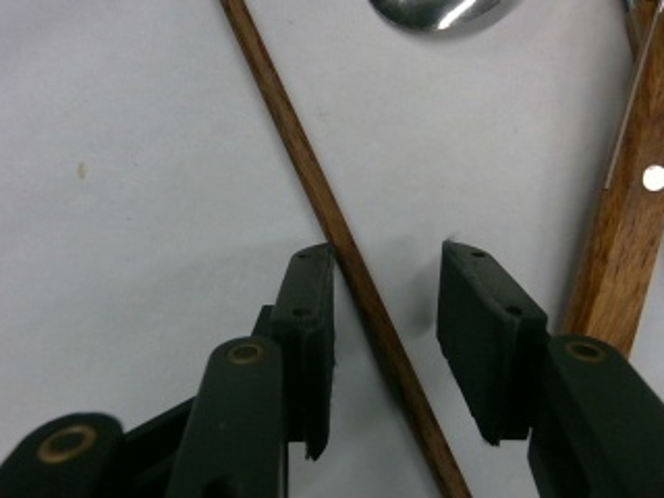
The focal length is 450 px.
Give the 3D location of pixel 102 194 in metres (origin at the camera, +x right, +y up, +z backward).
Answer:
(-0.054, 0.013, -0.108)

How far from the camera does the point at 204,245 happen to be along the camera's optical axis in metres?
0.11

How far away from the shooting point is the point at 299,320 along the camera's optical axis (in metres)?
0.07

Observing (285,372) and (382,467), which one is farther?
(382,467)

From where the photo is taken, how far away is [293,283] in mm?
81

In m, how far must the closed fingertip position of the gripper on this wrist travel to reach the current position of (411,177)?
0.03

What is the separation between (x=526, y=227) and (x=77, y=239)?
0.362 ft

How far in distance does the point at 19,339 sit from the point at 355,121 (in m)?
0.09

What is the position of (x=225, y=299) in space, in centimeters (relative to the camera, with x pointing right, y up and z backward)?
(-2.6, -1.2, -11.0)

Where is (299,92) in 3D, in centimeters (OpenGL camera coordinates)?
(-0.8, 3.9, -11.1)

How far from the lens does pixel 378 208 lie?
112mm

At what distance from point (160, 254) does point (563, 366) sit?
3.47 inches

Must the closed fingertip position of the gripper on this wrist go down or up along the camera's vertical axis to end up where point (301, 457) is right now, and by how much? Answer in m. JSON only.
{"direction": "down", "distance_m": 0.044}

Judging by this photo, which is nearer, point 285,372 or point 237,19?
point 285,372

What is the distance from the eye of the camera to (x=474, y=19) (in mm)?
115

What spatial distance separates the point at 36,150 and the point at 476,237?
0.11 m

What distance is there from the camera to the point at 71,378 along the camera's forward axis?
10.7cm

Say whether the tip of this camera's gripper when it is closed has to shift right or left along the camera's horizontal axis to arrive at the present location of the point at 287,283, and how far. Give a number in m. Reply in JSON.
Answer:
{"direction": "left", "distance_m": 0.022}

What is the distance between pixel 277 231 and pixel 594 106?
90 mm

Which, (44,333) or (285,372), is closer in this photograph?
(285,372)

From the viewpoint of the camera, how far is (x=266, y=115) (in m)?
0.11

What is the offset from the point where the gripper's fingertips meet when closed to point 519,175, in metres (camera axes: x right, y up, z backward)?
(0.035, 0.027, -0.002)

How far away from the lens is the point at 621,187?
0.10m

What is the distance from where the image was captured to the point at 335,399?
11.1 centimetres

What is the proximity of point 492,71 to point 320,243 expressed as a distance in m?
0.06
